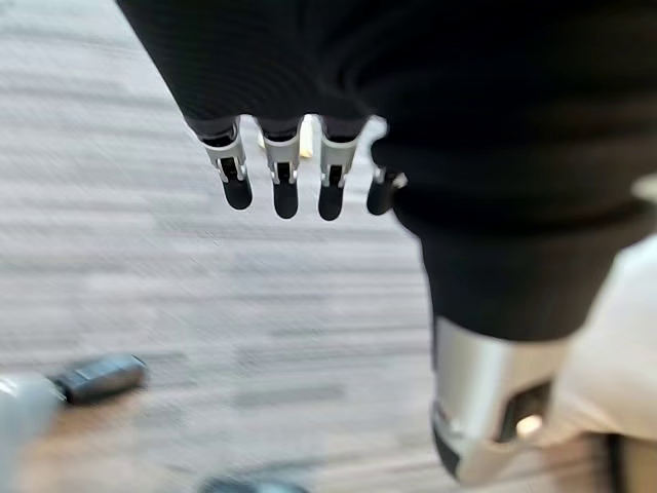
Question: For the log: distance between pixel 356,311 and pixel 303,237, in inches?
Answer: 7.2

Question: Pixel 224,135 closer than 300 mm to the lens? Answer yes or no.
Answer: yes

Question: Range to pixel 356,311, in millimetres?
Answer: 644

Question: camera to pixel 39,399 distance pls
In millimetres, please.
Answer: 460

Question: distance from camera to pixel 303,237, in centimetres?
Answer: 63.3

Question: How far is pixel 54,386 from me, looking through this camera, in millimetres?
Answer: 473

